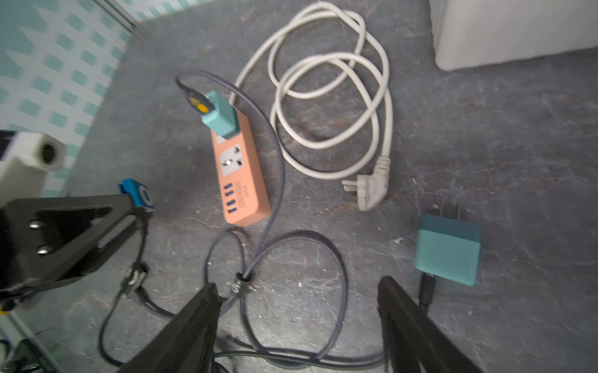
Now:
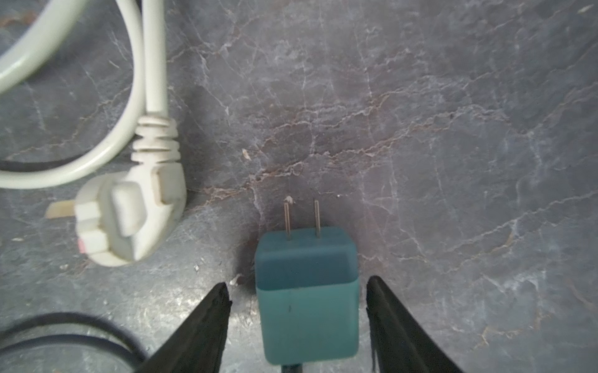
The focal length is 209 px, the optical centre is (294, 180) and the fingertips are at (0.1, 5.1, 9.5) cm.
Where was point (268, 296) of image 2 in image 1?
[426, 234]
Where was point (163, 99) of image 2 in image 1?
[388, 151]
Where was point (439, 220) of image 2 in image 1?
[547, 241]
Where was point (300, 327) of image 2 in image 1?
[441, 253]
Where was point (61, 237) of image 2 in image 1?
[323, 200]
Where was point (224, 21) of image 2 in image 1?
[412, 126]
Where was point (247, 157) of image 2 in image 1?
[415, 182]
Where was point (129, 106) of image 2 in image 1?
[368, 153]
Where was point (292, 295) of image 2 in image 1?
[441, 236]
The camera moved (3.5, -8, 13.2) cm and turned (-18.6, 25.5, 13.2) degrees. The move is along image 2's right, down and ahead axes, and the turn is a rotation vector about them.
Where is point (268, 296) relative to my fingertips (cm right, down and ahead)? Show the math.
Match in image 1: (426, 234)
Lens distortion: small
Corrected for the turn = (426, 234) rotated by (18.6, -25.5, -13.2) degrees = (318, 145)
Parallax in y = 145 - 296 = -151 px
Pixels from centre = 145 - 180 = -35 px
Depth = (focal length * move down - pixels from centre * move ahead) / parallax = (209 * (-8) - (-35) * 13.2) / (-151) = (-1672 - (-462)) / (-151) = -1210 / (-151) = 8.0 cm
Right of the camera ~ -1.0 cm
Down from the camera ~ 4.1 cm
Offset = (right, down, depth) - fingertips = (-1.0, 4.1, 8.0) - (0.1, 5.1, 9.5) = (-1.1, -1.0, -1.5) cm
Between the fingers? maybe
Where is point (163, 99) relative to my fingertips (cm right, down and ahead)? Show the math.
Match in image 1: (388, 151)
Lens distortion: small
Corrected for the turn = (388, 151) rotated by (18.6, -25.5, -13.2) degrees = (277, 70)
Parallax in x = 277 - 163 = 114 px
Pixels from centre = 277 - 294 = -17 px
Depth = (focal length * move right - pixels from centre * move ahead) / parallax = (209 * 3.5 - (-17) * 13.2) / 114 = (731.5 - (-224.4)) / 114 = 955.9 / 114 = 8.4 cm
Right of the camera ~ -5.3 cm
Down from the camera ~ -3.0 cm
Offset = (right, down, depth) - fingertips = (-5.3, -3.0, 8.4) - (0.1, 5.1, 9.5) = (-5.4, -8.1, -1.1) cm
Between the fingers? no
